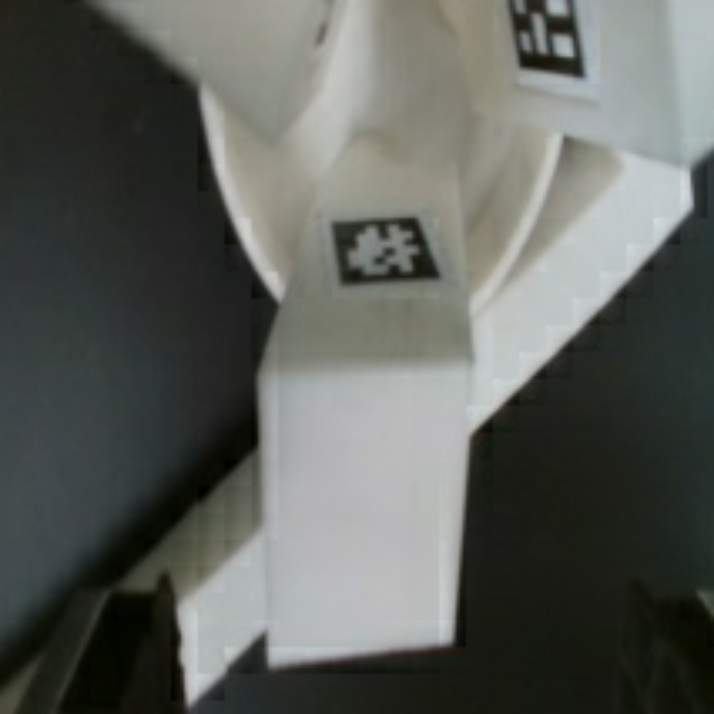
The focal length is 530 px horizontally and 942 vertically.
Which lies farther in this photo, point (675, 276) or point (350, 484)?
point (675, 276)

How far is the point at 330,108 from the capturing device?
156mm

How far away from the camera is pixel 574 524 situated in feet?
0.748

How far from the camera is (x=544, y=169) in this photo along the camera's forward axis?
0.149 m

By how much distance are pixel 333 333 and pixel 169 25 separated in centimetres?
3.5

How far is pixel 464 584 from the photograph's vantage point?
0.226m

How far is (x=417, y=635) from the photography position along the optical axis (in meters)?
0.097

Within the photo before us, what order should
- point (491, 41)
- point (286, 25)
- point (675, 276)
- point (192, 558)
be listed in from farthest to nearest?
point (675, 276)
point (192, 558)
point (491, 41)
point (286, 25)

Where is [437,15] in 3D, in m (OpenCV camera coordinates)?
(0.024, -0.057, 0.155)

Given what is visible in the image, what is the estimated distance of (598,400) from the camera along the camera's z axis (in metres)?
0.214

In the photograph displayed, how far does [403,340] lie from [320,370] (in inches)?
0.57

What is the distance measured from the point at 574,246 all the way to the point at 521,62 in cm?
5.5

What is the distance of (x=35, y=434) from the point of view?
0.177 metres

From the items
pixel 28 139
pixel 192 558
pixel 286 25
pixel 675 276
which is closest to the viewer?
pixel 286 25

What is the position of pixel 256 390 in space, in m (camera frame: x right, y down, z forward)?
(-0.035, 0.007, 0.187)

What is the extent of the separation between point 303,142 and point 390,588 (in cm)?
9.0

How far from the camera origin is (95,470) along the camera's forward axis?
0.184 m

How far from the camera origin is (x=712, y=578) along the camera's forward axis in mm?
251

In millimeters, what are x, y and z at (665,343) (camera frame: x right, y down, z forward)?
(124, -3, 213)

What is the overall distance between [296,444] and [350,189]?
54 mm

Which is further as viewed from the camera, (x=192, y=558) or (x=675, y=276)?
(x=675, y=276)
